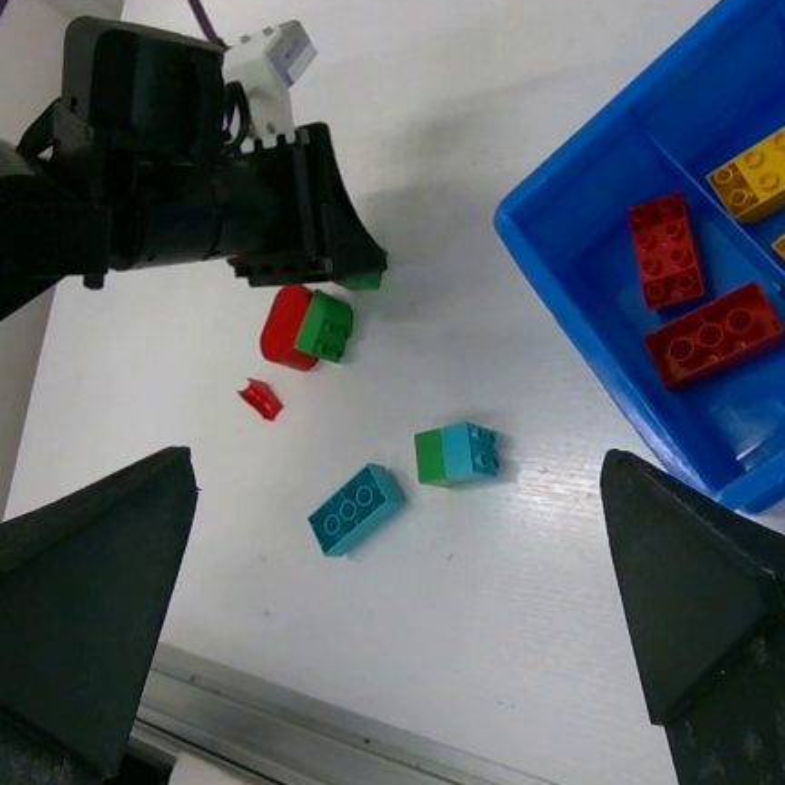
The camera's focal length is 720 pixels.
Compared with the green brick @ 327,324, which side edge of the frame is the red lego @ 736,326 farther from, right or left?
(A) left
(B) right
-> A
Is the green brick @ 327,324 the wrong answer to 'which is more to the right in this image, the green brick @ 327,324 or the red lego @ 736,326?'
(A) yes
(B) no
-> A
